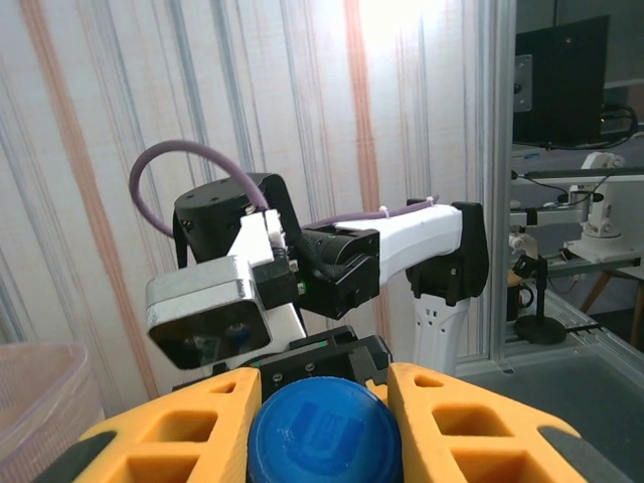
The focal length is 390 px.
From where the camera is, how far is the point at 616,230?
1.222 meters

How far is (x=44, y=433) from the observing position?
454mm

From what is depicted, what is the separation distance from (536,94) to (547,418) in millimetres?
939

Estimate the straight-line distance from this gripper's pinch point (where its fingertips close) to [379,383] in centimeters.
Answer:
8.6

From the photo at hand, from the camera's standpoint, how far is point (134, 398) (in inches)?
34.14

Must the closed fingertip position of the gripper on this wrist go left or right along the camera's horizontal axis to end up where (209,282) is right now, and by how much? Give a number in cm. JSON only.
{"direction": "left", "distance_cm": 4.2}

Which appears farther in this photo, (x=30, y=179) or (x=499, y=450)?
(x=30, y=179)

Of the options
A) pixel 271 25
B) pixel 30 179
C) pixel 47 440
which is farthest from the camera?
pixel 30 179

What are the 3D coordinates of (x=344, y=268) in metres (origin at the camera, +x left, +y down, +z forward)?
(-0.020, 0.022, 0.293)

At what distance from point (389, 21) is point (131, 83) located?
1.520 ft

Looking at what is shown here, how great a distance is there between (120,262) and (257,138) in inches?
14.40

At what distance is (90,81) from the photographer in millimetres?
667

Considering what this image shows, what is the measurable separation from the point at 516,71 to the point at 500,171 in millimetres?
244

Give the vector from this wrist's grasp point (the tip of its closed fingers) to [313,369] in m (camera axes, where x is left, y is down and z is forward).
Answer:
(0.003, 0.027, 0.091)

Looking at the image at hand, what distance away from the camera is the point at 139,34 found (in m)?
0.652

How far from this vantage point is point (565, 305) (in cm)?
105.2

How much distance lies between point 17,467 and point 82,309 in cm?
41.5

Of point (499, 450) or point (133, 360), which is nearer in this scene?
point (499, 450)

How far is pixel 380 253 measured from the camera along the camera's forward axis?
0.352 m

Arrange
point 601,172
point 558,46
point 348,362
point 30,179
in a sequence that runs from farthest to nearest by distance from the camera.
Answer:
point 601,172
point 558,46
point 30,179
point 348,362

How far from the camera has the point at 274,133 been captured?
2.376ft

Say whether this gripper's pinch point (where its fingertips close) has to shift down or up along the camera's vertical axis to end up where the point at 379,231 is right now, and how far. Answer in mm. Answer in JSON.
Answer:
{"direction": "up", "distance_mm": 40}

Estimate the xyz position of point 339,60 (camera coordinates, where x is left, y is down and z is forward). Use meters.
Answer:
(-0.039, -0.317, 0.695)

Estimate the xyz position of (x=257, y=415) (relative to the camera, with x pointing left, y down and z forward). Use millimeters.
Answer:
(13, 36, 80)

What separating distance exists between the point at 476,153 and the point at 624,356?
55.3 cm

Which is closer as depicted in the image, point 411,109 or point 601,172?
point 411,109

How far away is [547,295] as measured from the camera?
110.4cm
